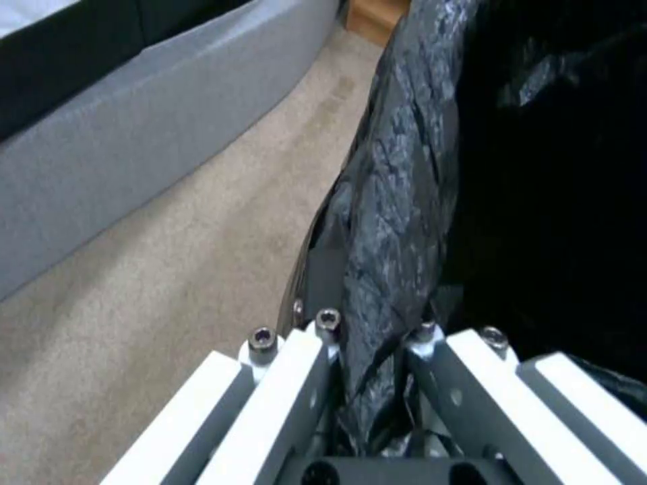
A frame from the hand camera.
point (x=121, y=159) depth (from camera) = 49.4 centimetres
point (x=50, y=218) observed depth = 44.4 centimetres
point (x=232, y=387) z distance from camera = 7.6 centimetres
estimated 3D distance, point (x=232, y=387) to point (x=121, y=159) = 51.9 centimetres
